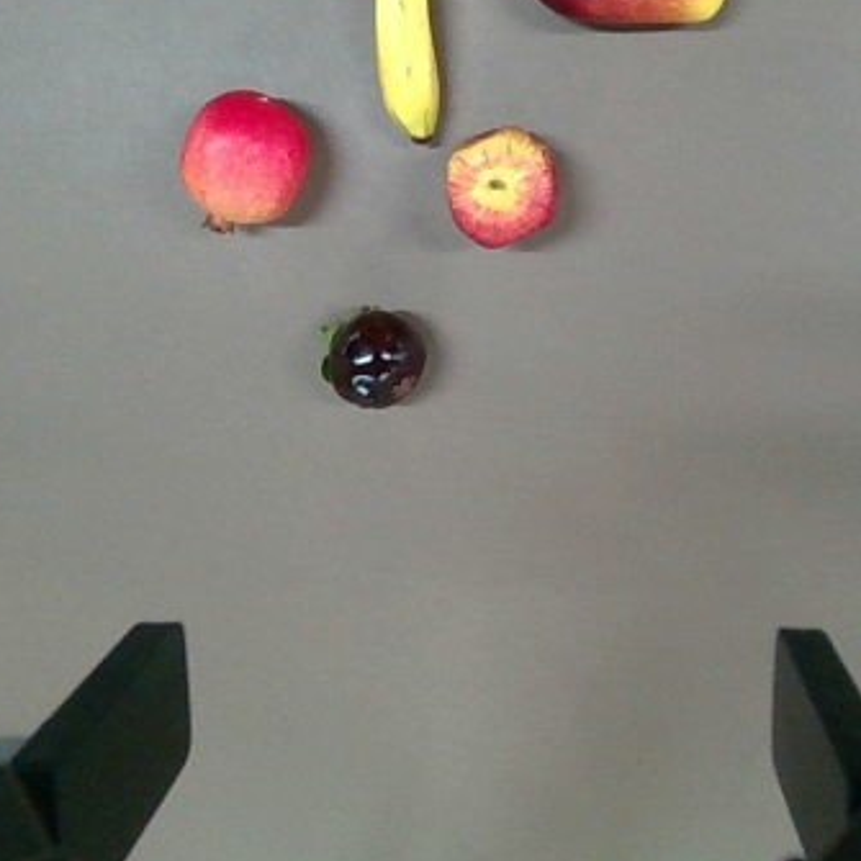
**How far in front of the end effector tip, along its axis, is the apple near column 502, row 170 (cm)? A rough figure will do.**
41 centimetres

